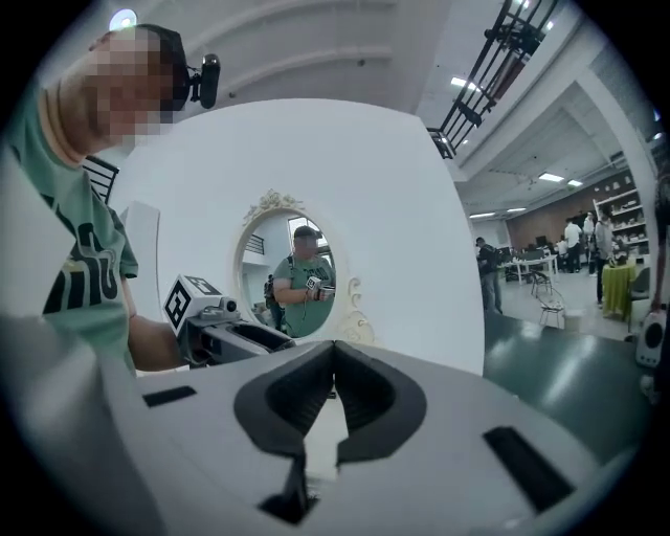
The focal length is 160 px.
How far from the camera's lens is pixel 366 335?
1.920 ft

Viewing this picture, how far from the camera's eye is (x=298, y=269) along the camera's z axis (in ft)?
2.12

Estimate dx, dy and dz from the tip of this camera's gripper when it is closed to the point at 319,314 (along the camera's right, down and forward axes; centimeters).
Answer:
(-5.3, 14.4, 51.9)

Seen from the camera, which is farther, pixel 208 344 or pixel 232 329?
pixel 232 329

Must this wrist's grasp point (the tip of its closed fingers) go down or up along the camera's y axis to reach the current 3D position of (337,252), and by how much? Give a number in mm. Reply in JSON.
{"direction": "up", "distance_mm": 106}

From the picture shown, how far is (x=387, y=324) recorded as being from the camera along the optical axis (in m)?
0.59

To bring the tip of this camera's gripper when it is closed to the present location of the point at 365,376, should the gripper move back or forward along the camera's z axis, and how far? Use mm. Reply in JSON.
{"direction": "back", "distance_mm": 38}

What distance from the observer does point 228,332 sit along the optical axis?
17.1cm

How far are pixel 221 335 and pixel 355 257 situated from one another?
0.52 m

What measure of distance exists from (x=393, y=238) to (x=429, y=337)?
0.46m

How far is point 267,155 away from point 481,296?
4.168 feet

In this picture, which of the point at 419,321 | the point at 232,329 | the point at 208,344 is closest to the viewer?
the point at 208,344

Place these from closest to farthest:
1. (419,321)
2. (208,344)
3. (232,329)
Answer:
(208,344), (232,329), (419,321)

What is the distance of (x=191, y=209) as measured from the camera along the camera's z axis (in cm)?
69.0

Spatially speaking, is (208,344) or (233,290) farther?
(233,290)

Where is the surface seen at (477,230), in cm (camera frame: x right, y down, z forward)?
(430.8, -106.9, 373.8)

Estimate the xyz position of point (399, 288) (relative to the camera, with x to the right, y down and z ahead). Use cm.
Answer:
(25.9, 8.9, 60.5)

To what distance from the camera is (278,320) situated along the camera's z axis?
0.65 metres

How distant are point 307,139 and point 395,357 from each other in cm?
93.6

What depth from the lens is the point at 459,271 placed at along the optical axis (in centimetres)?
60.7

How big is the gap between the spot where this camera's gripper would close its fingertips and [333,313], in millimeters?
510

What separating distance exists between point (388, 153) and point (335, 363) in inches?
34.67

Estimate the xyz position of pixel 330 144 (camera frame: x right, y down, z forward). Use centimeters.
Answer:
(-2.2, -60.0, 66.9)

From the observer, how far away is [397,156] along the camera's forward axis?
657 millimetres

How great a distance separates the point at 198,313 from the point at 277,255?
0.51m

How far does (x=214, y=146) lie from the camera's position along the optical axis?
0.70 meters

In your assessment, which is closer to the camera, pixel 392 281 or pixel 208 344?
pixel 208 344
